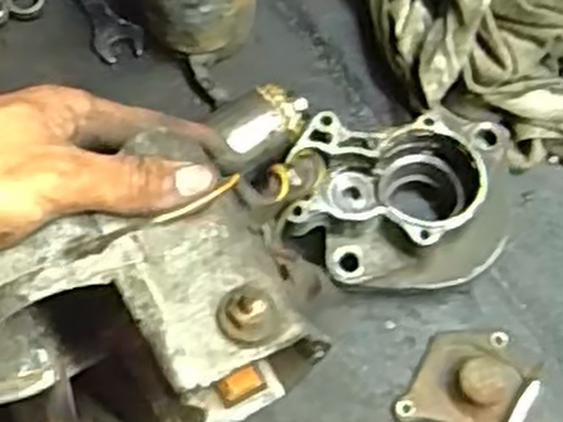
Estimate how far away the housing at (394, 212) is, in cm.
50.8
